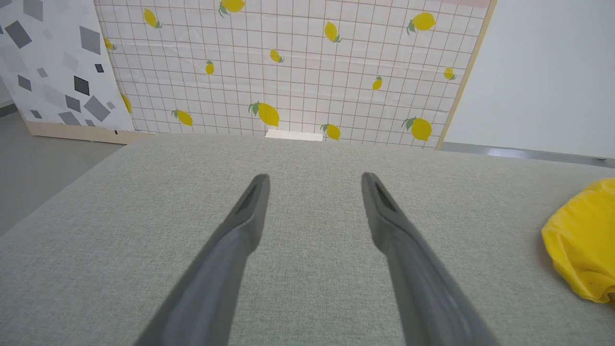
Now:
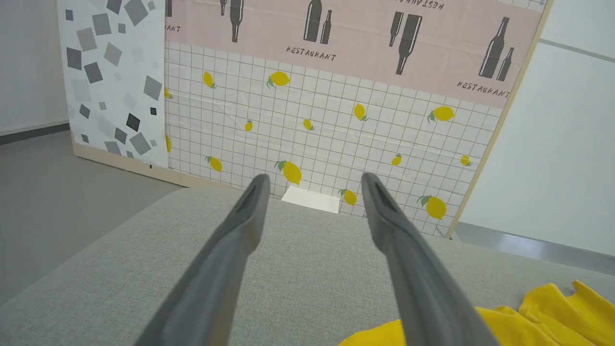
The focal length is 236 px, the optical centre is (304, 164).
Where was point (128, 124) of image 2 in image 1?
[76, 88]
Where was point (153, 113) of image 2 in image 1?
[100, 71]
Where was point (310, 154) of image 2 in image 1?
[284, 90]
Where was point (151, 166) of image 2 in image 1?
[116, 132]
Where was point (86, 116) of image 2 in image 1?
[28, 88]
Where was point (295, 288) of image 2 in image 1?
[270, 215]
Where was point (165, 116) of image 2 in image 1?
[114, 71]
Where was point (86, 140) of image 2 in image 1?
[38, 116]
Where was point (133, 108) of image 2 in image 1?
[76, 68]
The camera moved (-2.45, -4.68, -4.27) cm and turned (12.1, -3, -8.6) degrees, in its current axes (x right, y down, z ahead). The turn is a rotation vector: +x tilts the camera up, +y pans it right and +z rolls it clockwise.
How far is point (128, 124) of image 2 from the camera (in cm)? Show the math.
Match in image 1: (76, 88)
Lens distortion: too large to triangulate
Estimated depth ≈ 102.9 cm
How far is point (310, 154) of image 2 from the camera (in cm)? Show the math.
Match in image 1: (284, 90)
Lens distortion: small
Without the rotation = (284, 90) rotated by (-12.1, 3, 8.6) degrees = (304, 141)
Shift in y = 141 - 154 = -13 px
Pixels from centre = 141 - 164 = -23 px
Depth = (focal length × move down - pixels from centre × move ahead) / shift = (236 × (-4.68) - (-23) × (-4.27)) / (-13) = (-1104.48 - 98.21) / (-13) = -1202.69 / (-13) = 92.5 cm
